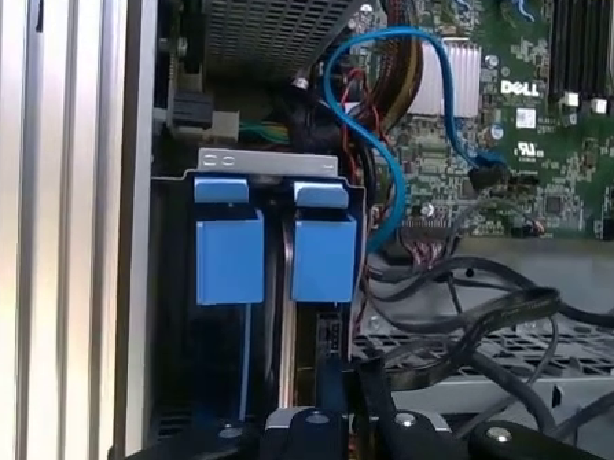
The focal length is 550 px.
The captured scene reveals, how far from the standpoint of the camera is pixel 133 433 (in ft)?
0.509

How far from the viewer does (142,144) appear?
0.152 metres

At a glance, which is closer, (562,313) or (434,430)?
(434,430)

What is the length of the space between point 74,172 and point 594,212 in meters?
0.322

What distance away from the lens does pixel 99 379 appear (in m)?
0.309

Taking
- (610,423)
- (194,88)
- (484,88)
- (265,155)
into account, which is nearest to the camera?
(265,155)

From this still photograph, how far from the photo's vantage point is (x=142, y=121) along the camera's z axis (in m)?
0.151

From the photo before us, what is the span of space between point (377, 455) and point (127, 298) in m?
0.082

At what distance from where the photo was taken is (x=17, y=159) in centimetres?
29.3

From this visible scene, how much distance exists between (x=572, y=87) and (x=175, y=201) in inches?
10.89

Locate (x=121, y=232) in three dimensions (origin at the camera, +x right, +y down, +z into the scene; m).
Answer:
(-0.052, 0.001, 0.153)

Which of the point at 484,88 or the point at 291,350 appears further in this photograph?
the point at 484,88

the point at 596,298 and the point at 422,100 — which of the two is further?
the point at 596,298

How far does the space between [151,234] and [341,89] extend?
15.1 centimetres

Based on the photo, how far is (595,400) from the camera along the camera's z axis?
26.0cm

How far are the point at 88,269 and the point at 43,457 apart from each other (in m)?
0.108

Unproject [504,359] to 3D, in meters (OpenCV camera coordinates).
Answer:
(0.104, 0.068, 0.289)

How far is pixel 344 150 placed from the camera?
0.242 m

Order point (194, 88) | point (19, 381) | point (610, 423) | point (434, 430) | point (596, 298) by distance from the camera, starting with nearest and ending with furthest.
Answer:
point (434, 430)
point (194, 88)
point (610, 423)
point (19, 381)
point (596, 298)

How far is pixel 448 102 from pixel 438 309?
12.7 centimetres

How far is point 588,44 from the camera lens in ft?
1.114

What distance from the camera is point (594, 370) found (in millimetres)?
277

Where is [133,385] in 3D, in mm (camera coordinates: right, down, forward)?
(-49, 44, 154)
